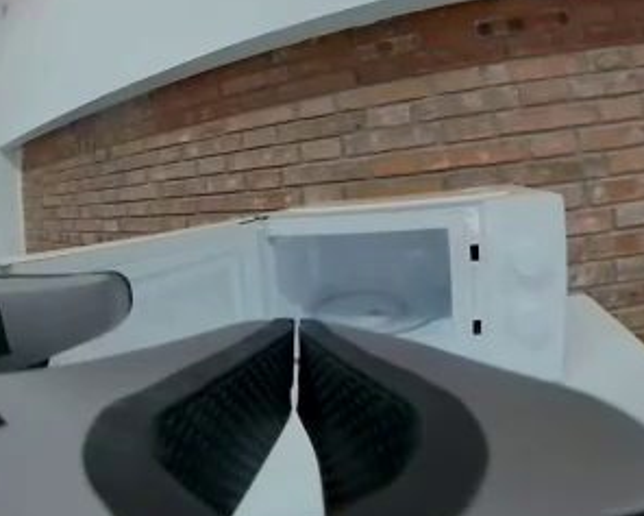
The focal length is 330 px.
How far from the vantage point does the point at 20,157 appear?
148.2cm

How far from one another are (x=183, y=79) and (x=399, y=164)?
758 millimetres

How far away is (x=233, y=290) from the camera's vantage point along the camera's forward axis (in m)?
0.500

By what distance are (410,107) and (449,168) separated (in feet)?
0.557

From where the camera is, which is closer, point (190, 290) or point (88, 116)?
point (190, 290)

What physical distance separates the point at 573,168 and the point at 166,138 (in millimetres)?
1178

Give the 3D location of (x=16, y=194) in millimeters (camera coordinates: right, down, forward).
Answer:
(-1840, -255, 1520)

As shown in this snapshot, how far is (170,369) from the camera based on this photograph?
77 mm

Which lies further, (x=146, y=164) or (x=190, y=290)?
(x=146, y=164)

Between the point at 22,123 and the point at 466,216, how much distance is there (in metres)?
1.892

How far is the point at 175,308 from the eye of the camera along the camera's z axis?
16.03 inches

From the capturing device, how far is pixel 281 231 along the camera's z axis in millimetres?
530

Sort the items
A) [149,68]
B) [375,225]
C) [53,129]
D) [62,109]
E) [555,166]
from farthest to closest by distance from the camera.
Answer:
1. [53,129]
2. [62,109]
3. [149,68]
4. [555,166]
5. [375,225]

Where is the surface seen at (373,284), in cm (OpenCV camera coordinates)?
(11.1, 5.8, 74.1)

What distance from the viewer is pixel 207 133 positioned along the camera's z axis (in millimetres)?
933

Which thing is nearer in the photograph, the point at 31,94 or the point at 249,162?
the point at 249,162

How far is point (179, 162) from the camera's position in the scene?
1001 mm

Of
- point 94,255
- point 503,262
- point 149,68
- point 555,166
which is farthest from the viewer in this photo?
point 149,68

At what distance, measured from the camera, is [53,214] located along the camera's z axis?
1398 mm

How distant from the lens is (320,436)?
10.8cm

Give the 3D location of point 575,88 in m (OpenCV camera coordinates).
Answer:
(0.575, -0.331, 0.573)

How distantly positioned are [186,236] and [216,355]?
0.349 m

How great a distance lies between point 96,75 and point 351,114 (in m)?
0.924
